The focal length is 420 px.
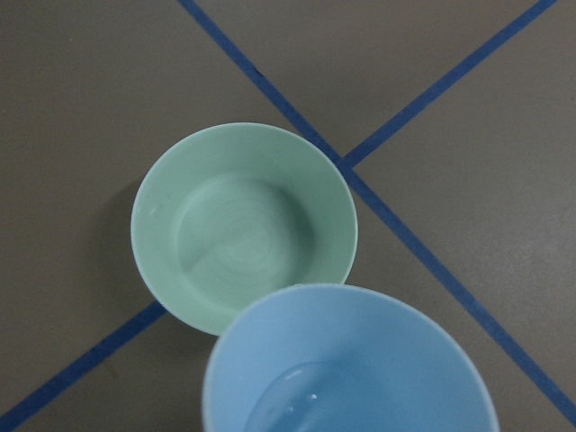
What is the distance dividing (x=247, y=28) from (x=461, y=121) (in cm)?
17.2

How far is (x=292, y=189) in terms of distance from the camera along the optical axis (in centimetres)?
26.0

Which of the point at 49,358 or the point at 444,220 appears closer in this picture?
the point at 49,358

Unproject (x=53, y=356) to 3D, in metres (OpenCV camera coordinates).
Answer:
(-0.131, 0.080, 0.231)

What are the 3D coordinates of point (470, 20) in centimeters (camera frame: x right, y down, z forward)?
(14.5, -15.5, 33.0)

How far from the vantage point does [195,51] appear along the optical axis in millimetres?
299

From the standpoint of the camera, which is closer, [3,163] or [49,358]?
[49,358]

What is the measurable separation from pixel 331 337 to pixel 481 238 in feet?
0.512

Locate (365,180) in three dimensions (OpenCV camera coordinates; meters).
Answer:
(0.052, -0.023, 0.280)

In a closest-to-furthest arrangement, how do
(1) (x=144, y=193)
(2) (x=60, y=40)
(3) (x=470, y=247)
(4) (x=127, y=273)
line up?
1. (1) (x=144, y=193)
2. (4) (x=127, y=273)
3. (3) (x=470, y=247)
4. (2) (x=60, y=40)

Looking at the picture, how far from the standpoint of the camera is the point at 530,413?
0.243 metres

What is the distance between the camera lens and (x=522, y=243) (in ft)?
0.902

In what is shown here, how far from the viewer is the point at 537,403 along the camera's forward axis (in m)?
0.245

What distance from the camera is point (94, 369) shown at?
0.231 meters

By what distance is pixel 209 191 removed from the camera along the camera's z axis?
0.259m

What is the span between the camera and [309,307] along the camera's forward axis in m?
0.161

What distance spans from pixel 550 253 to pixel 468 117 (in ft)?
0.357

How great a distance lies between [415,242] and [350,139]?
3.24 inches

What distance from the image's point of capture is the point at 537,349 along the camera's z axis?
0.255 m

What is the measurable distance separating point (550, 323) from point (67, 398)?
289mm

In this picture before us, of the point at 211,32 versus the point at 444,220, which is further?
the point at 211,32

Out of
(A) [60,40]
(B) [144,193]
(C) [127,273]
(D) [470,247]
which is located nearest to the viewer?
(B) [144,193]

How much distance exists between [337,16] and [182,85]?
0.431 ft
